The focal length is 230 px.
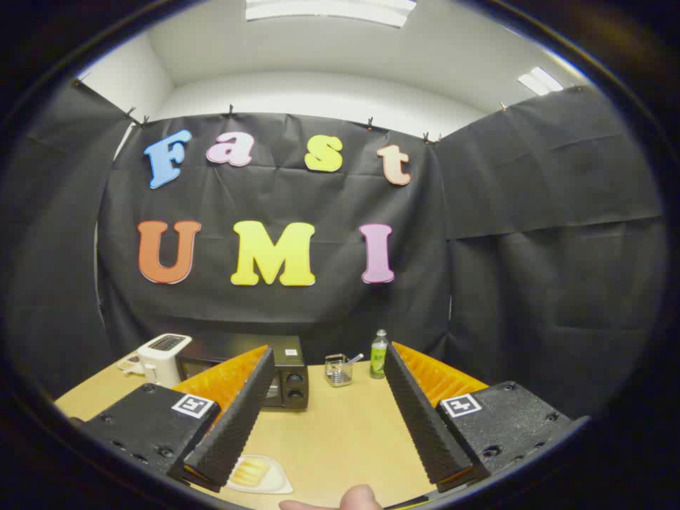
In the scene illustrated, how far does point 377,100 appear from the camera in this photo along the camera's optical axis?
1201mm

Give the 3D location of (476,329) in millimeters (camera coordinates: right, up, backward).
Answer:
(623, -383, -844)

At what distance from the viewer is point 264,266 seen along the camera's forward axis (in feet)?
2.959

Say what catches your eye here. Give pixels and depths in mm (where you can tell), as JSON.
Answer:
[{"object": "white pop-up toaster", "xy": [163, 353], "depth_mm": 416}, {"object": "person", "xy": [358, 500]}, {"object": "white plate", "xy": [269, 478]}, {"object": "black toaster oven", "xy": [290, 372], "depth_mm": 452}, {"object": "wooden table", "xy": [340, 432]}, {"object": "utensil", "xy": [338, 370], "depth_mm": 638}]

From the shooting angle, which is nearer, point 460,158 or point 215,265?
point 215,265

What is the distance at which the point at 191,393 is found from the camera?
2.66 inches

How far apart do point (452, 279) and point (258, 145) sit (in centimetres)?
123.7

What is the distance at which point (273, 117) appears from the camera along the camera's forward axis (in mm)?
980

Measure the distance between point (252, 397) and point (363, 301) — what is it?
91.9 centimetres

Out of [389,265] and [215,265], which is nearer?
[215,265]

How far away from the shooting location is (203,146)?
0.865 m

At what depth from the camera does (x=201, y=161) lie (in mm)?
860

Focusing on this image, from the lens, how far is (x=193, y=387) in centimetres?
7.3

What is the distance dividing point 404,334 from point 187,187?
130.2 cm

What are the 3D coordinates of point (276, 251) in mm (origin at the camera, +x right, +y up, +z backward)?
(-265, 19, -932)

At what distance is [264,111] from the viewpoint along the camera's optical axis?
988 mm

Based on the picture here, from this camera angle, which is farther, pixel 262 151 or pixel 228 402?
pixel 262 151

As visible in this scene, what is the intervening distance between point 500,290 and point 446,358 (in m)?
0.508
